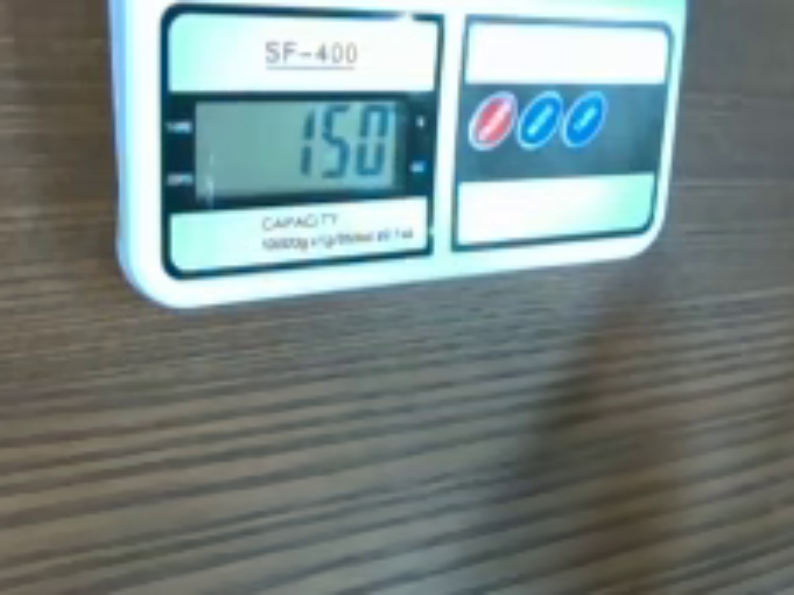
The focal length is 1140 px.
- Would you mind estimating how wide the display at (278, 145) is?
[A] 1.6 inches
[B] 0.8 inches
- B
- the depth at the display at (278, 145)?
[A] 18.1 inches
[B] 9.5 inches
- B
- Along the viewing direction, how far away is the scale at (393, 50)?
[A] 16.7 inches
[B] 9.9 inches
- B
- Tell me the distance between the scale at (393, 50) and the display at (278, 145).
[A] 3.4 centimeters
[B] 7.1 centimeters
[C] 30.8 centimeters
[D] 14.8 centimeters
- A
